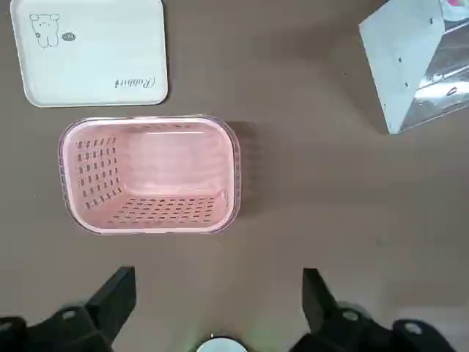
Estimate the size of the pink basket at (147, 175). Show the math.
Actual span ~ 29.6 cm
Edges: (62, 176), (240, 173)
Span in pixels = sqrt((240 - 62)**2 + (176 - 173)**2) = 178 px
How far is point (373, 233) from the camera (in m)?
0.670
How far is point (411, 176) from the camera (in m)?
0.640
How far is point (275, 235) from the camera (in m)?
0.673
